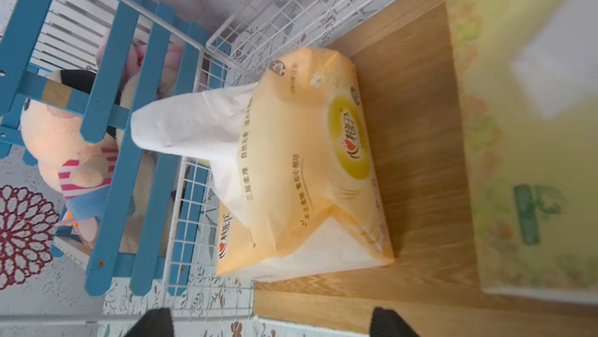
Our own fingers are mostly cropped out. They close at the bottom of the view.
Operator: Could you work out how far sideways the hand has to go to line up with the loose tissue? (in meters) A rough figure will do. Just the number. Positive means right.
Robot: -0.06
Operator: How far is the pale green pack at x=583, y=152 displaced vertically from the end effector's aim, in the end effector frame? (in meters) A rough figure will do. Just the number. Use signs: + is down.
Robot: -0.06
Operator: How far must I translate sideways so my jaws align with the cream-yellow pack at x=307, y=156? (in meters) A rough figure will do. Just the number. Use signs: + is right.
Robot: +0.02
